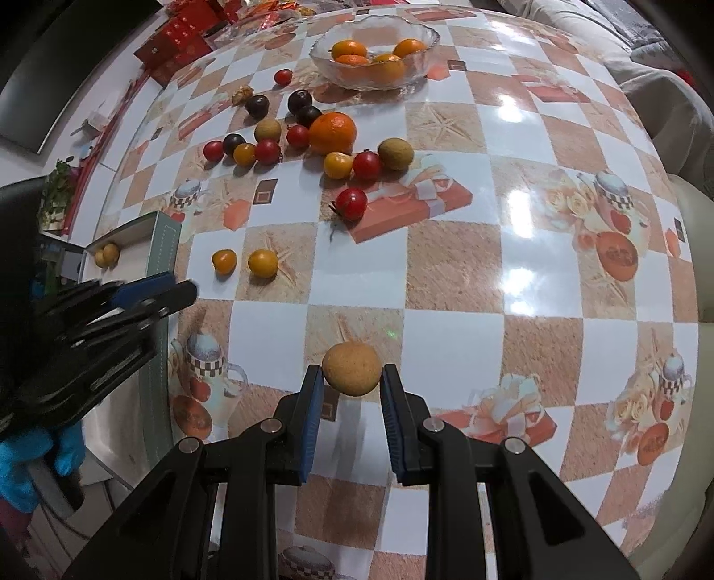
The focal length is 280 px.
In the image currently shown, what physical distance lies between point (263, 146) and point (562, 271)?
259 millimetres

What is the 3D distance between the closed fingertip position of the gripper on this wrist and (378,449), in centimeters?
7.4

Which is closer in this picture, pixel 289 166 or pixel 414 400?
pixel 414 400

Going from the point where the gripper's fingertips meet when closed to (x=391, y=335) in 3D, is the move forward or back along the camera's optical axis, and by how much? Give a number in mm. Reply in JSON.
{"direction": "forward", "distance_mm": 46}

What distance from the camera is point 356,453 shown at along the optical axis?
17.0cm

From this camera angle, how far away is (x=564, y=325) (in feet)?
0.483

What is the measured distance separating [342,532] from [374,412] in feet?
0.360

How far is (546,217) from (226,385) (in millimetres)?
282

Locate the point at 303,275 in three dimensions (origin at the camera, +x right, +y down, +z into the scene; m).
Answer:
(-0.034, -0.021, 0.197)

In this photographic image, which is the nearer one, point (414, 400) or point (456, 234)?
point (414, 400)

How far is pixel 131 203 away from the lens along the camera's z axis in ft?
0.922

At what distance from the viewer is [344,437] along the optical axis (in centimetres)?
17.4

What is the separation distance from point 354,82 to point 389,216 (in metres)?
0.141

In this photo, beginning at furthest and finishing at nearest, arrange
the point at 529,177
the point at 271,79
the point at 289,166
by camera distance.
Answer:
the point at 271,79, the point at 289,166, the point at 529,177

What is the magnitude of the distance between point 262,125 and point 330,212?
0.115 m

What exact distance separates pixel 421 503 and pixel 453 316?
13.5 centimetres

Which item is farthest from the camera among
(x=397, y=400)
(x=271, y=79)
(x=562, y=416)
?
(x=271, y=79)

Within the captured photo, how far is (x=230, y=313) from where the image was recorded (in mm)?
208

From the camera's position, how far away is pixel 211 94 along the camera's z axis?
0.278 m

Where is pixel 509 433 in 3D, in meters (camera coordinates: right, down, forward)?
(0.107, 0.086, 0.147)

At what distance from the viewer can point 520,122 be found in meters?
0.171

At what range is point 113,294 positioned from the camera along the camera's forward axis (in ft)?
0.452

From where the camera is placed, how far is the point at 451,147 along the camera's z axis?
0.603 ft

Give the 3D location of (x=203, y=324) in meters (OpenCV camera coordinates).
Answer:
(-0.126, 0.017, 0.213)

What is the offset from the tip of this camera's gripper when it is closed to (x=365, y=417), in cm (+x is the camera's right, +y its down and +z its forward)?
(0.9, 3.9, 4.3)

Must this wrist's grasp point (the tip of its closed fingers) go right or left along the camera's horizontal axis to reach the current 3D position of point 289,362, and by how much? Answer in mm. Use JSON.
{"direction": "left", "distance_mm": 44}
